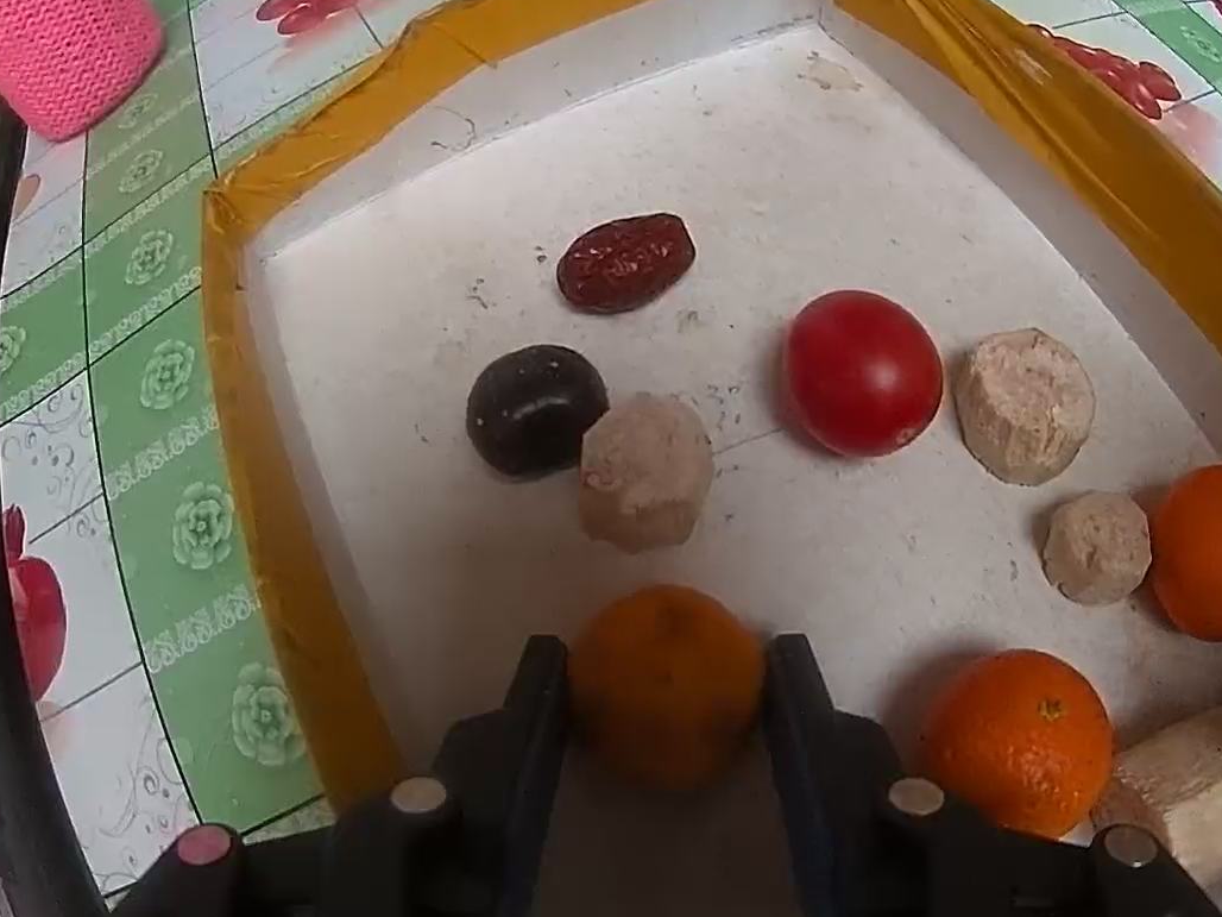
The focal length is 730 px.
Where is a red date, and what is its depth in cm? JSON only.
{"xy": [624, 262], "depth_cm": 14.8}
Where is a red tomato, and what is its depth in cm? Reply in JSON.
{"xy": [862, 364], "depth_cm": 12.4}
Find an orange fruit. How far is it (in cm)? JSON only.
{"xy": [1020, 729], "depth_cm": 9.6}
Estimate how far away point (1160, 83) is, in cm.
19.1
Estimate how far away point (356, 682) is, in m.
0.112
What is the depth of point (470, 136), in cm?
17.4
